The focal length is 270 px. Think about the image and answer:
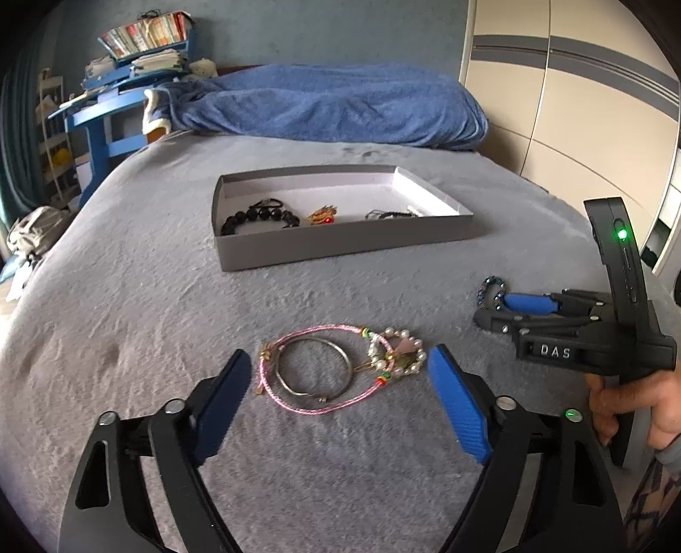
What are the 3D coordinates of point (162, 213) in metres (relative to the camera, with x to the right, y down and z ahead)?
(-0.247, -0.088, 0.302)

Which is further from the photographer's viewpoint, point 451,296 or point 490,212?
point 490,212

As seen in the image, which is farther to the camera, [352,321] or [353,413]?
[352,321]

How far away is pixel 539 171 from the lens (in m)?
1.137

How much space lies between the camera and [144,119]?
631 millimetres

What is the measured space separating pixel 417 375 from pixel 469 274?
5.79 inches

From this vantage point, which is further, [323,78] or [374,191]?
[323,78]

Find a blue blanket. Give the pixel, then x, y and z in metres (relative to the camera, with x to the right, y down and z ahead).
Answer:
[324,105], at (-0.058, -0.625, 0.824)

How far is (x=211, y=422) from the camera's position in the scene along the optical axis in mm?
66

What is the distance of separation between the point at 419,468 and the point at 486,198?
549mm

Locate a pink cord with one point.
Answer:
(298, 404)

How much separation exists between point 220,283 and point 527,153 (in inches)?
68.74

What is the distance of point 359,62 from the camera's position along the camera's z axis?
4.420ft

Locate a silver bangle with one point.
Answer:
(315, 370)

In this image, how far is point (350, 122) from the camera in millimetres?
856

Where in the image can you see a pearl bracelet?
(399, 352)

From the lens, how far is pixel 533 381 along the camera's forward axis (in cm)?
15.1

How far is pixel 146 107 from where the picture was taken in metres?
0.617

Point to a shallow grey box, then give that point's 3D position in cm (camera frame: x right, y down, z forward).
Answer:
[341,243], at (0.1, -3.1, 24.7)

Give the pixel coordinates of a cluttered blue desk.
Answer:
[108, 105]

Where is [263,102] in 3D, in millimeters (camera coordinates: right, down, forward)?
(-284, -643, 799)

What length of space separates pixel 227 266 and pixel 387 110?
38.58 inches

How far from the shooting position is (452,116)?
847mm
